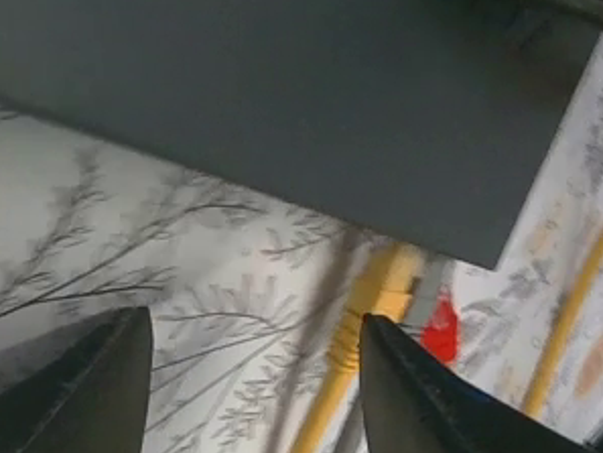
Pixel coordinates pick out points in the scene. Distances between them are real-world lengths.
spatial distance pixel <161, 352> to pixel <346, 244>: 5.6 centimeters
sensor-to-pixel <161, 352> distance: 15.9 centimeters
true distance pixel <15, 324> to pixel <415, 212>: 8.1 centimeters
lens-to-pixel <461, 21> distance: 15.0 centimeters
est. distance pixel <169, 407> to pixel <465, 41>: 9.5 centimeters
